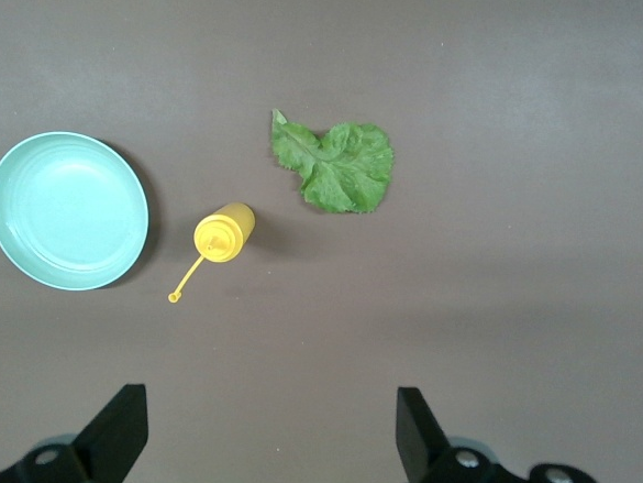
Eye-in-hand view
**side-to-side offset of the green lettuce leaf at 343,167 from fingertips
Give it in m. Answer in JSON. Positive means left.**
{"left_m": -0.064}

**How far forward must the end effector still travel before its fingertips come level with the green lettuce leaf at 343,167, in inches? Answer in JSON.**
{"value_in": 15.0}

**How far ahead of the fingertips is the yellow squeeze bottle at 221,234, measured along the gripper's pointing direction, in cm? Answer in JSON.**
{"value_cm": 24.4}

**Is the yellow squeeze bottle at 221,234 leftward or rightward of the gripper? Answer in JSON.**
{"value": "left"}

